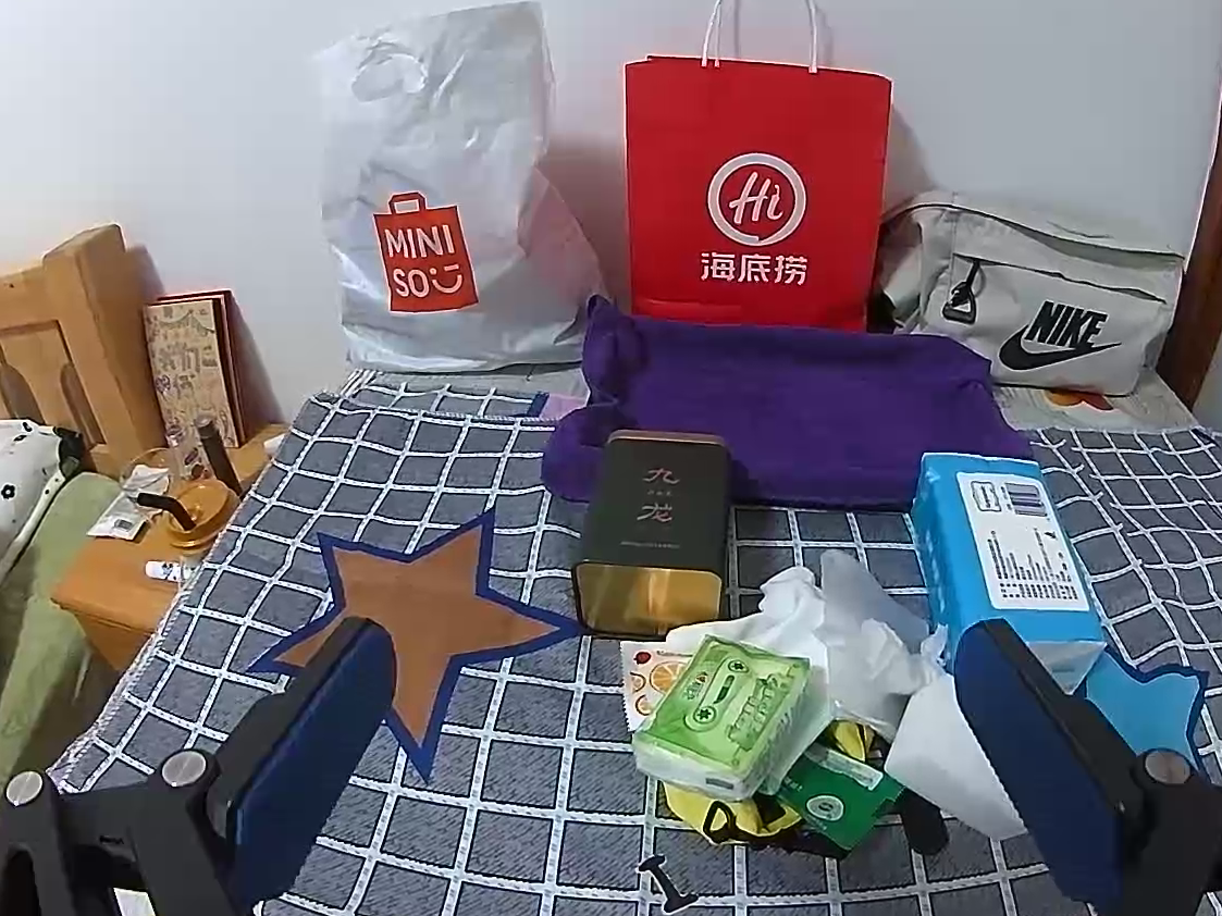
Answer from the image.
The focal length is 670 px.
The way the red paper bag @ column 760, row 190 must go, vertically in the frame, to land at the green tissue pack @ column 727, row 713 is down.
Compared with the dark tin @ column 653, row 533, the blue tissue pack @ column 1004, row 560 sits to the right in the photo.
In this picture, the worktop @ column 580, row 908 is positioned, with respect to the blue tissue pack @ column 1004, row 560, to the left.
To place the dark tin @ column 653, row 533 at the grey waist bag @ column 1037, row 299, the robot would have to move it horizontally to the right in the image.
